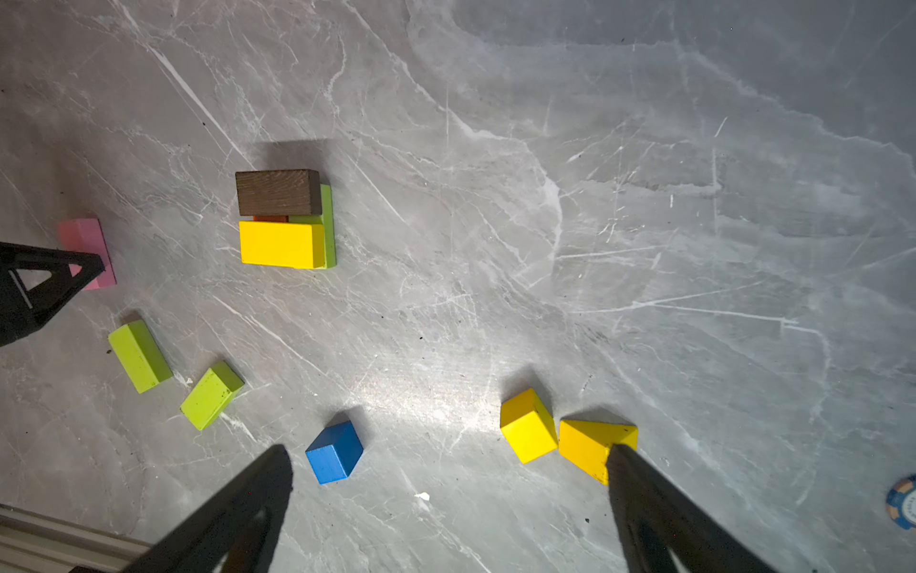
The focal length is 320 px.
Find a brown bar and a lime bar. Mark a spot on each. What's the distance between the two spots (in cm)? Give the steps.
Brown bar: at (277, 192), depth ≈ 22.9 cm
Lime bar: at (328, 233), depth ≈ 25.0 cm
Difference across the image ≈ 3.8 cm
Depth difference = 25.0 - 22.9 = 2.1 cm
Distance = sqrt(difference across the image^2 + depth difference^2) = sqrt(3.8^2 + 2.1^2) = 4.3 cm
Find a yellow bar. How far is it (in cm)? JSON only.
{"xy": [280, 244], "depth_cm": 23.5}
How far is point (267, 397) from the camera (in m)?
0.299
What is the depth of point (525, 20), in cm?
20.9
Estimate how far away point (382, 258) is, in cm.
25.5
